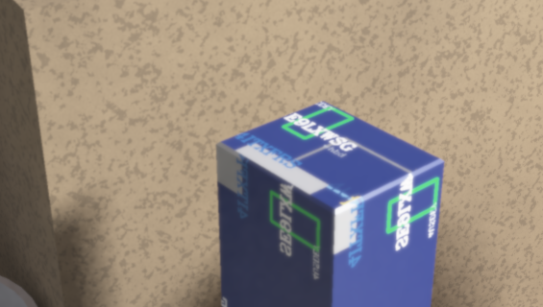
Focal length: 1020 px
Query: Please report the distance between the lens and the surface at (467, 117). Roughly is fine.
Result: roughly 0.39 m
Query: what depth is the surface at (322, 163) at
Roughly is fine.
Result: roughly 0.25 m
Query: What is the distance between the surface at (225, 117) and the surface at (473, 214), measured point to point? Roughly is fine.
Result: roughly 0.14 m
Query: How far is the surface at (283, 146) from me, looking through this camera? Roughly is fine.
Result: roughly 0.26 m
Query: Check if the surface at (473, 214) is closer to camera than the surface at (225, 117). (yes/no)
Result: no
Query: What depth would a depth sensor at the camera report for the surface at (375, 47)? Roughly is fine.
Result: roughly 0.35 m
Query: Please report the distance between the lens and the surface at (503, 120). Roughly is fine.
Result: roughly 0.40 m
